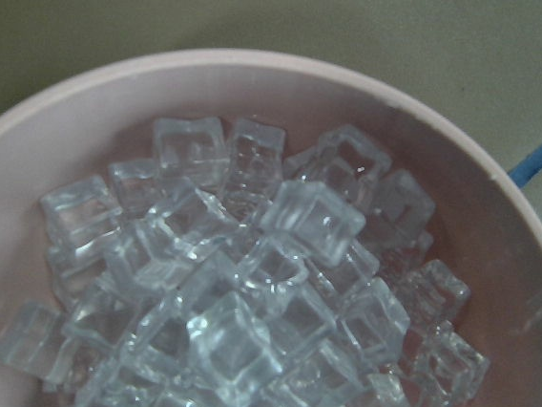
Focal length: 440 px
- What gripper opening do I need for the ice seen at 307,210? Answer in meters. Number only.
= 0.02
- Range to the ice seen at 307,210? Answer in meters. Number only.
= 0.14
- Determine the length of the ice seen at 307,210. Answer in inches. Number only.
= 1
